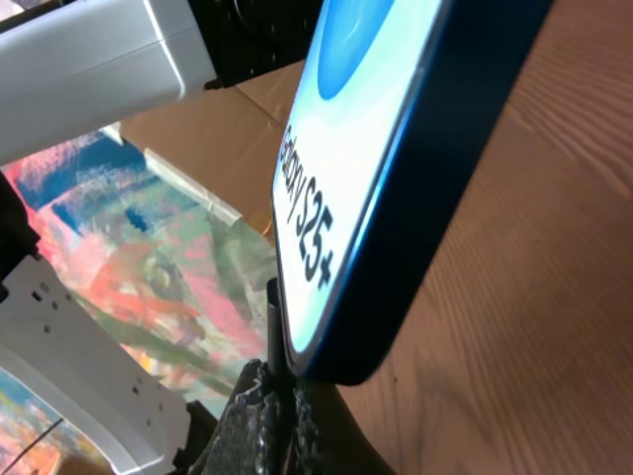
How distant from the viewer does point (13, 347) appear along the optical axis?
25.3 centimetres

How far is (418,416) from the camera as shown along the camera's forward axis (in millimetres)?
385

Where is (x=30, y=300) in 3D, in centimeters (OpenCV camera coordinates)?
(-19.2, 4.2, 26.9)

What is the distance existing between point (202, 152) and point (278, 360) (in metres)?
0.784

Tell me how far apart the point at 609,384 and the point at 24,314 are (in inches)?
14.99

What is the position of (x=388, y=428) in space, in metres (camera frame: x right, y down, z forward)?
(0.065, 0.175, 0.402)

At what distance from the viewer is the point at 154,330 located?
1048 mm

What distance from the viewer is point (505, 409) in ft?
1.085

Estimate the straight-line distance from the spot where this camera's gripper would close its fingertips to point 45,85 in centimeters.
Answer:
17.6

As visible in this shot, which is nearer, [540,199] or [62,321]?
[62,321]

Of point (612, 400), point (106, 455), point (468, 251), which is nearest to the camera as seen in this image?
point (612, 400)

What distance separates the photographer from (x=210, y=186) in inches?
33.53

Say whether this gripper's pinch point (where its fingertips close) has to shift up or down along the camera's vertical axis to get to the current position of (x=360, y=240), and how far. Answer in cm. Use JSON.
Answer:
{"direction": "up", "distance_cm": 3.4}

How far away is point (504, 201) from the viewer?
0.465m

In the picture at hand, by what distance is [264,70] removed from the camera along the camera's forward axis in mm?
185

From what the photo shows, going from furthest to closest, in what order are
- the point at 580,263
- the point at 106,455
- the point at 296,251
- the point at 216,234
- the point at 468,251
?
the point at 216,234, the point at 468,251, the point at 580,263, the point at 106,455, the point at 296,251

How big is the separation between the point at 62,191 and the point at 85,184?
0.056 m

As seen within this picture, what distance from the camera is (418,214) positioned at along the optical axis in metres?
0.041

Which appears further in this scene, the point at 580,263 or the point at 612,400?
the point at 580,263

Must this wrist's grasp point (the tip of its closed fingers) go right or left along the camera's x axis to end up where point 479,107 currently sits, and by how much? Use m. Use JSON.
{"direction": "right", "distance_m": 0.024}

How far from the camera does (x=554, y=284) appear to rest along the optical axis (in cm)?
36.3

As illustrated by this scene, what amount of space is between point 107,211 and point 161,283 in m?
0.208

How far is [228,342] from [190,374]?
0.535 feet

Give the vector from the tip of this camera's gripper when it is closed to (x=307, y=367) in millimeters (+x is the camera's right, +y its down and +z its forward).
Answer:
(9, -20, -47)

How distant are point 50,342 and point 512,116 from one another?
0.541 m

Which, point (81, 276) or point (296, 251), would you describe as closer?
point (296, 251)

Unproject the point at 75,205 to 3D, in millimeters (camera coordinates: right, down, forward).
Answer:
(-519, -70, 871)
